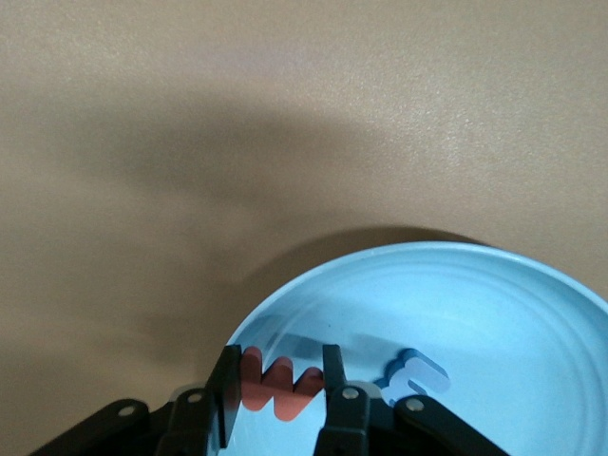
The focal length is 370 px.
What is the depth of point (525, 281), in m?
0.153
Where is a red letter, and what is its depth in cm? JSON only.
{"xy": [285, 389], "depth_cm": 14.6}
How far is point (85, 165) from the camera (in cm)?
16.5
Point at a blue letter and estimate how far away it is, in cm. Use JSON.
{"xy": [412, 375], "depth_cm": 16.6}
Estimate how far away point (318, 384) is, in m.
0.149
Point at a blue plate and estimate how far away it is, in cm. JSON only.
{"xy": [494, 313], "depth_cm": 16.2}
